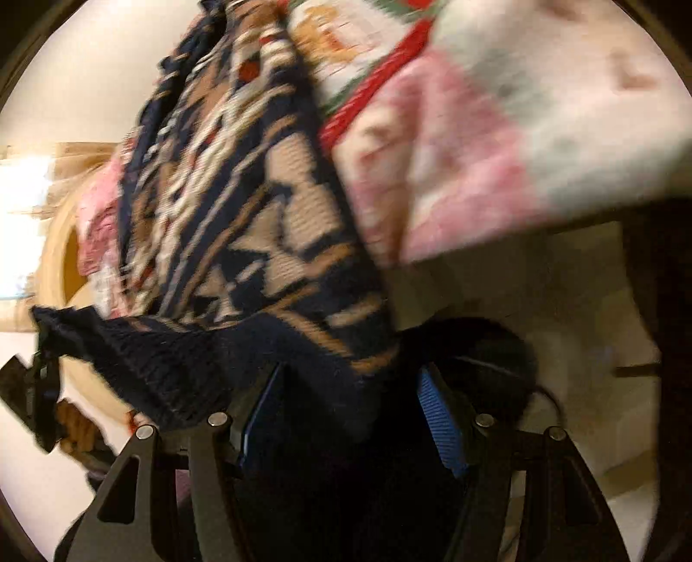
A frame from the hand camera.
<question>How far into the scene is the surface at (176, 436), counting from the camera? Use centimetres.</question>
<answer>6.4</answer>
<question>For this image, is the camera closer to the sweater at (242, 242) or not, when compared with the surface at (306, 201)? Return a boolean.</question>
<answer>False</answer>
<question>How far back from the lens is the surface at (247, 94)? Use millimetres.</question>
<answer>101</answer>
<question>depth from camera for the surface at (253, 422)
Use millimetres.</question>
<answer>74</answer>
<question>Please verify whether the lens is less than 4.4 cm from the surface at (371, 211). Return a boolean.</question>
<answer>False</answer>
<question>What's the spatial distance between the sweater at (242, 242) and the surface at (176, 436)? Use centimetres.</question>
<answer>10.7</answer>
